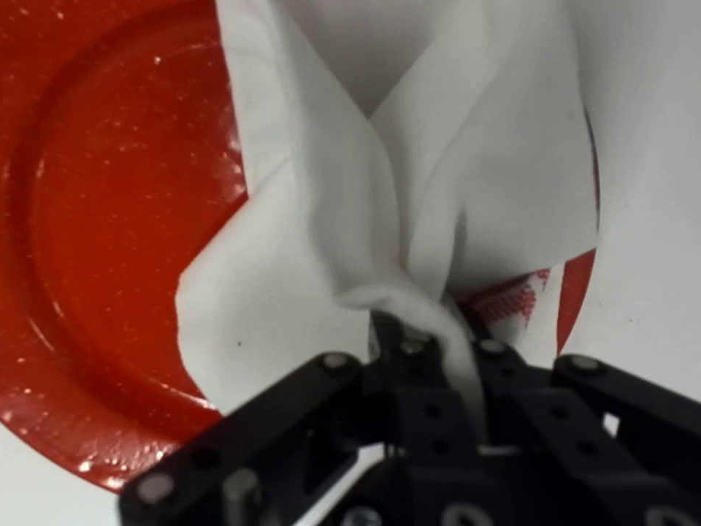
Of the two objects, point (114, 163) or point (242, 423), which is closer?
point (242, 423)

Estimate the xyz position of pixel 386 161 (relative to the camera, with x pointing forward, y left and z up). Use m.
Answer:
(0.176, -0.012, 0.033)

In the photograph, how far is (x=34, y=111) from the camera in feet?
0.581

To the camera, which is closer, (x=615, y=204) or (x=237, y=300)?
(x=237, y=300)

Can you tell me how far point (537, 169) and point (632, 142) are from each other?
0.235 ft

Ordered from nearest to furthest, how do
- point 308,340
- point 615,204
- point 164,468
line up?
point 164,468 → point 308,340 → point 615,204

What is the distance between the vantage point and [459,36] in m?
0.168

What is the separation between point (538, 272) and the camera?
0.178m

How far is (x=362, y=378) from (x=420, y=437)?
0.029 m

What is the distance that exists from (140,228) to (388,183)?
0.100 meters

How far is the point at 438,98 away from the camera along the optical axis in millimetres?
171

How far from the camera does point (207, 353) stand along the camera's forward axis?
0.655ft

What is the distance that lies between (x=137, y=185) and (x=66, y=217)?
0.031 meters

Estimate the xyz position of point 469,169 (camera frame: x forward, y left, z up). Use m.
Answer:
(0.161, -0.035, 0.028)

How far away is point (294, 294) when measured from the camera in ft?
0.618

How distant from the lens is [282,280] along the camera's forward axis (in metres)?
0.188

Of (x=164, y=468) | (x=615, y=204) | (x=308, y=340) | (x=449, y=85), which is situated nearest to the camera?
(x=164, y=468)

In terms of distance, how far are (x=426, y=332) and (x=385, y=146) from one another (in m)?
0.068

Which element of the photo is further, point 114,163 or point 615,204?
point 615,204

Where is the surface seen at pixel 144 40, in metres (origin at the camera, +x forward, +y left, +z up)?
(0.177, 0.070, 0.075)

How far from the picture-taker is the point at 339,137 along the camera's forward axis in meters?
0.168

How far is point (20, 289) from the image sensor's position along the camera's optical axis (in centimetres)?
20.2
